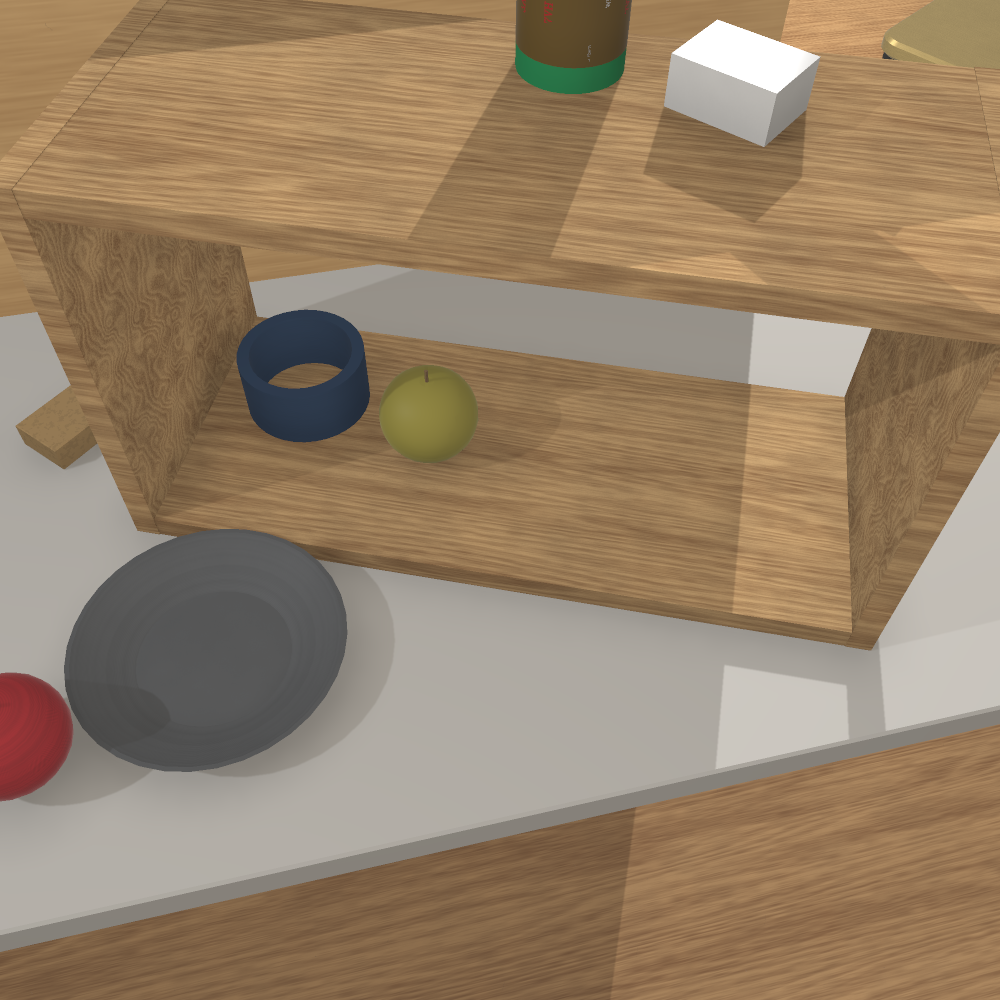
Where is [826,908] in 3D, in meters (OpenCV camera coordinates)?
(0.410, 0.513, 1.267)

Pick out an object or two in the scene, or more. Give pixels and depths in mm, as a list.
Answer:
- plate [205, 650]: 661 mm

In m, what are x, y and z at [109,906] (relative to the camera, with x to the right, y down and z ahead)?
(-0.218, 0.227, 0.564)

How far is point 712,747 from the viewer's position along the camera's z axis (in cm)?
62.6

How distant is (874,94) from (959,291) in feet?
0.547

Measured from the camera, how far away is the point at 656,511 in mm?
719

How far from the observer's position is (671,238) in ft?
1.573

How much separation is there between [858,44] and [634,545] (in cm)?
240.8

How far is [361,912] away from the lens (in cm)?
125.9

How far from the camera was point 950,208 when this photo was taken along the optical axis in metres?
0.496

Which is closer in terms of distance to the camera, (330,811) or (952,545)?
(330,811)

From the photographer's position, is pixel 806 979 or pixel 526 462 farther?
pixel 806 979

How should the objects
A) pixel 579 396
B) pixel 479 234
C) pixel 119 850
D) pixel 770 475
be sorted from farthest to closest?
pixel 579 396, pixel 770 475, pixel 119 850, pixel 479 234

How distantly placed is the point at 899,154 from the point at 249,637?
1.583 feet

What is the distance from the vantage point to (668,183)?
0.507 metres

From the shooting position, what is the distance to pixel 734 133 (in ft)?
1.752

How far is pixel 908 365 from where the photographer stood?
2.040ft

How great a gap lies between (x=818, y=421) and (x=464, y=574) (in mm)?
303
